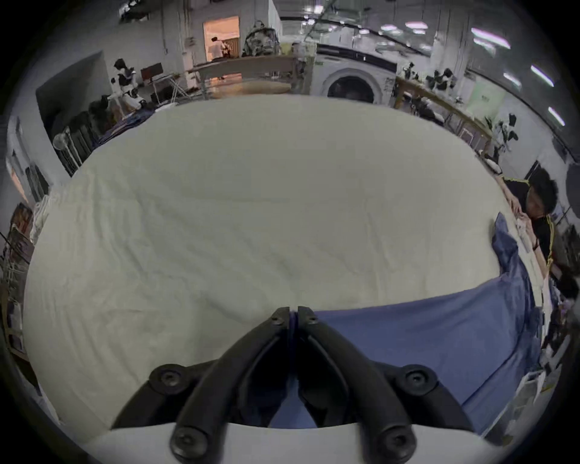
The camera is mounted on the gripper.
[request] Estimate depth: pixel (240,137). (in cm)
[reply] Maybe 31.6 cm.
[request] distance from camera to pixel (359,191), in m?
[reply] 0.242 m or so.
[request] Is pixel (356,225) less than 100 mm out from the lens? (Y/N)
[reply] N
